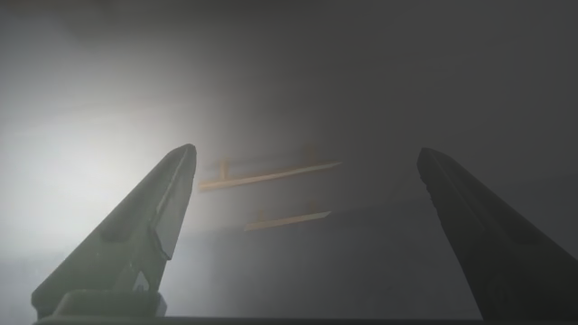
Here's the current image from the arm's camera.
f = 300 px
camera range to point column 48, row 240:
21.5 inches
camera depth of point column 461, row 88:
12.3 inches
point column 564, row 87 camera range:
13.8 inches
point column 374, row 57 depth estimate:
9.9 inches
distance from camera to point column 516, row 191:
29.5 inches
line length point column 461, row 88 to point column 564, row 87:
6.0 inches
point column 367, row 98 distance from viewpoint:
11.8 inches
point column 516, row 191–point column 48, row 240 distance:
41.7 inches
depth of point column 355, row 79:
10.7 inches
